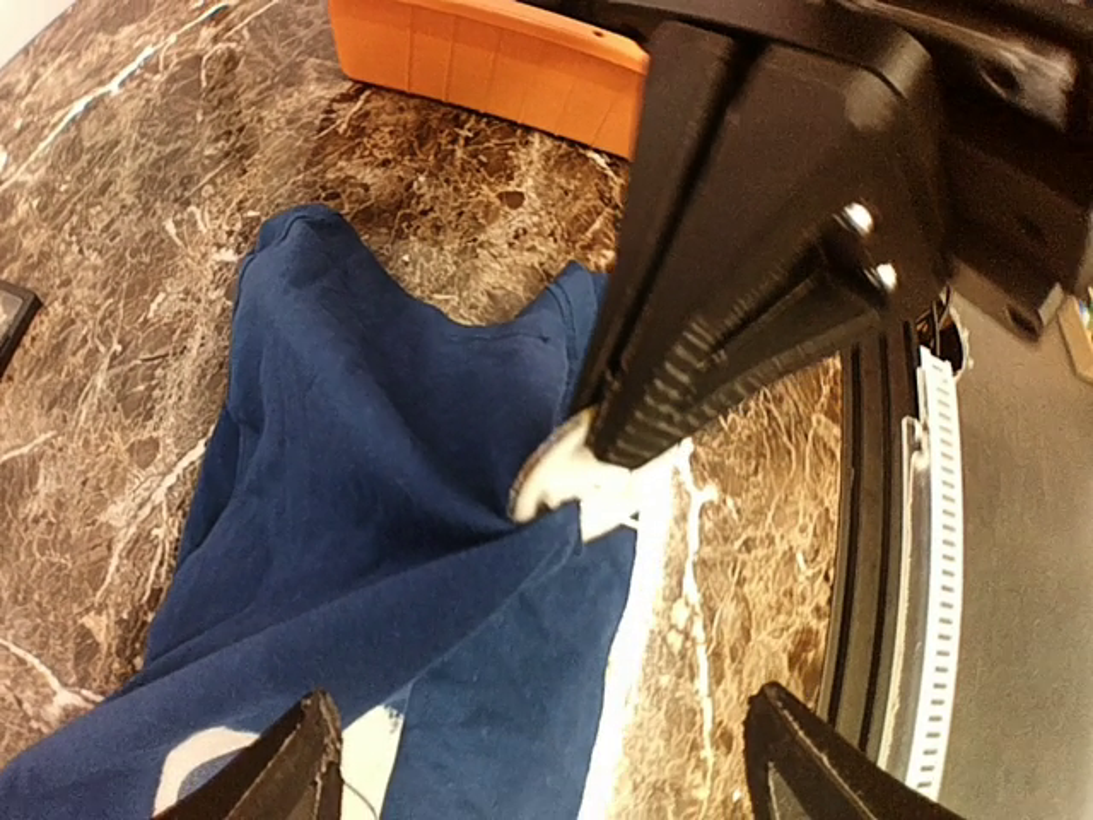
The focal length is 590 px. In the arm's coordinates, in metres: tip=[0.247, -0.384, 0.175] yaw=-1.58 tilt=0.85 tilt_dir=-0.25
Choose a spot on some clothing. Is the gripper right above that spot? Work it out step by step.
Clothing: at (354, 562)
Spot straight below the gripper: (452, 680)
Gap right in the image: about -0.041 m
Gap up in the image: about 0.046 m
Image right, in the arm's axes = (cos(yaw), sin(yaw)) = (cos(-1.58), sin(-1.58)) = (-0.009, -1.000)
Image up, in the arm's axes = (-sin(yaw), cos(yaw)) = (1.000, -0.009)
Move = gap right * image right + gap up * image up = -0.041 * (-0.009, -1.000) + 0.046 * (1.000, -0.009) = (0.046, 0.041) m
Target = tip + move = (0.247, -0.384) + (0.046, 0.041) = (0.293, -0.343) m
Length of the move = sqrt(0.046^2 + 0.041^2) = 0.062 m
Lined up (within 0.02 m)? 0.062 >= 0.02, so no
